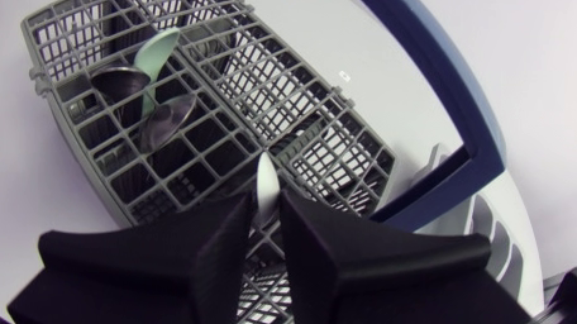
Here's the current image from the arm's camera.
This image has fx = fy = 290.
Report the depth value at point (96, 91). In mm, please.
It's about 101 mm away.
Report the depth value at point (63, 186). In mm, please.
It's about 181 mm away.
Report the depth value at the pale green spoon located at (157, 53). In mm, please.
It's about 120 mm away.
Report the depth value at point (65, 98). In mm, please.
It's about 98 mm away.
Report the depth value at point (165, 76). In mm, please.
It's about 134 mm away.
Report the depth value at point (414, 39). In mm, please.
It's about 59 mm away.
